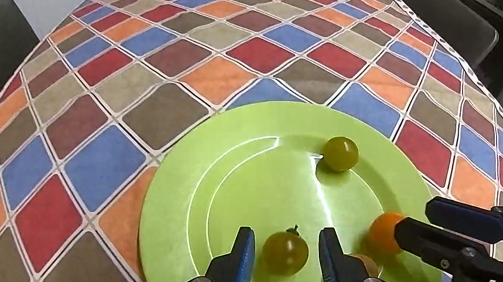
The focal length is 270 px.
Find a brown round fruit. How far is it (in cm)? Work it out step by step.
Location: (285, 251)
Edge pixels: (265, 261), (306, 244)
Span in the image = sqrt((306 - 265)**2 + (261 - 244)**2) = 44 px
Physical span ~ 2.6 cm
Depth = focal length * physical span / span in the image = 270 * 2.6 / 44 = 16.0 cm
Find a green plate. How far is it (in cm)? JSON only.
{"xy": [250, 168], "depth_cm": 20.4}
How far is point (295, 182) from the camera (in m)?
0.205
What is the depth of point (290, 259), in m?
0.147
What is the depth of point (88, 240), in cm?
15.2
